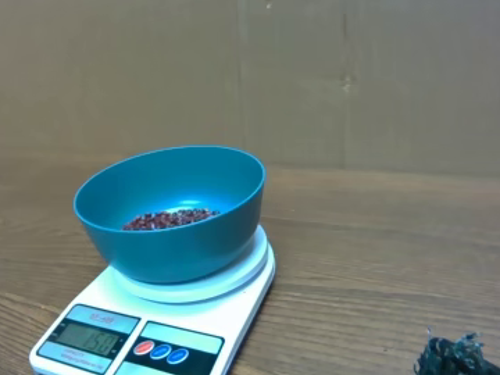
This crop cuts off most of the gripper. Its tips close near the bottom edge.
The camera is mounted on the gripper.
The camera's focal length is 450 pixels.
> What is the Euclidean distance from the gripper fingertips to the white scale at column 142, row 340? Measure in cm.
The Euclidean distance from the gripper fingertips to the white scale is 26.2 cm.
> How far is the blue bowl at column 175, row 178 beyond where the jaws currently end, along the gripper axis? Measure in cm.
Counting only the direction the gripper points, the blue bowl is ahead of the jaw tips by 36.5 cm.
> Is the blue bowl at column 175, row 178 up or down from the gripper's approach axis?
In the gripper's frame, the vertical direction toward the blue bowl at column 175, row 178 is down.
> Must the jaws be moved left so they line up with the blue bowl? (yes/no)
yes
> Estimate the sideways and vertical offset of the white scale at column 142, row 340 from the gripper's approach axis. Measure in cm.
The alignment correction needed for the white scale at column 142, row 340 in the tool frame is 4.6 cm left and 17.2 cm down.
